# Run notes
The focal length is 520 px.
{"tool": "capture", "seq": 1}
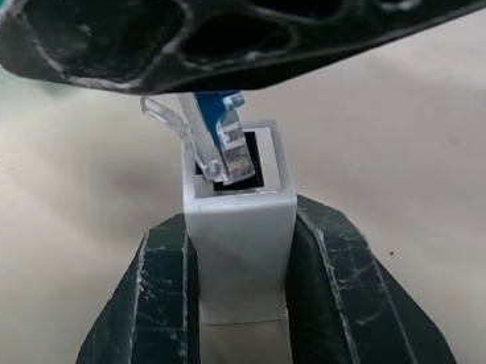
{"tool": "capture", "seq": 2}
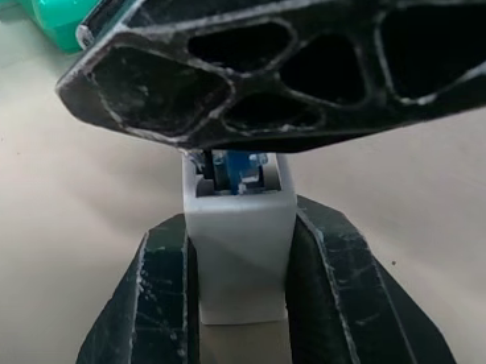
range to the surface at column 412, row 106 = 5.9 cm
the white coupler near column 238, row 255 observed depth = 8.5 cm
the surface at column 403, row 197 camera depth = 12.7 cm
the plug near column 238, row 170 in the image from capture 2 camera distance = 8.2 cm
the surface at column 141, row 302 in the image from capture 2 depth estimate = 6.5 cm
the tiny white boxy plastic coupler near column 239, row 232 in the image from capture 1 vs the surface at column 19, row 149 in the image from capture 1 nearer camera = the tiny white boxy plastic coupler near column 239, row 232 in the image from capture 1
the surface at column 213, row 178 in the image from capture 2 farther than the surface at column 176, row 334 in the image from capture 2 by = 2.4 cm
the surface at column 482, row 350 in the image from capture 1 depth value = 10.0 cm
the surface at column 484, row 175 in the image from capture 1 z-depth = 13.4 cm
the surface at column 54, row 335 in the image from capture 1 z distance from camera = 9.7 cm
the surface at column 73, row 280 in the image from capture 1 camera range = 10.7 cm
